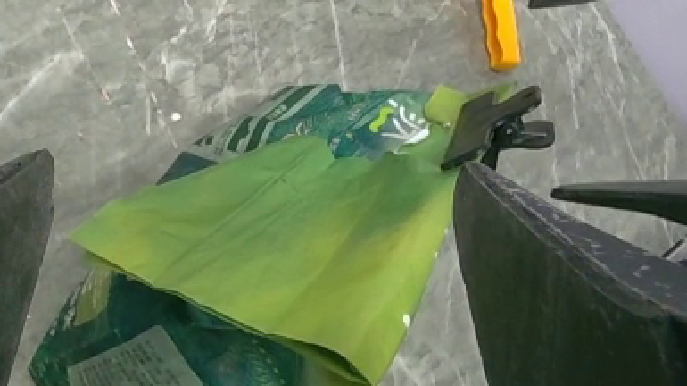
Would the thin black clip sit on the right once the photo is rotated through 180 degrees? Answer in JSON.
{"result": "no"}
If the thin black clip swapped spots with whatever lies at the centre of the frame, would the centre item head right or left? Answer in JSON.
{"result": "right"}
